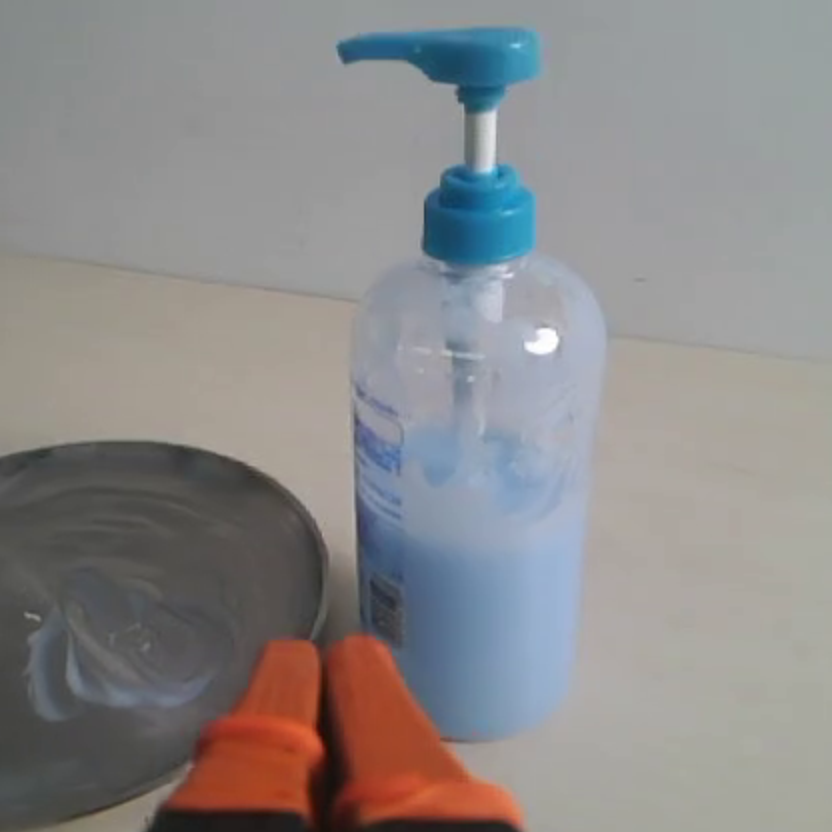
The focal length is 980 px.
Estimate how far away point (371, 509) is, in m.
0.359
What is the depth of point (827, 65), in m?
0.541
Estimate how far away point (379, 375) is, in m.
0.327
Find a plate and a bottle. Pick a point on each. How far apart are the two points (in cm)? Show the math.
Plate: pixel (35, 621), depth ~ 47.0 cm
Bottle: pixel (477, 499), depth ~ 33.0 cm
Gap across the image ~ 19.8 cm
Depth gap = 47.0 - 33.0 = 14.0 cm
Distance = sqrt(gap across the image**2 + depth gap**2) = sqrt(19.8**2 + 14.0**2) = 24.2 cm
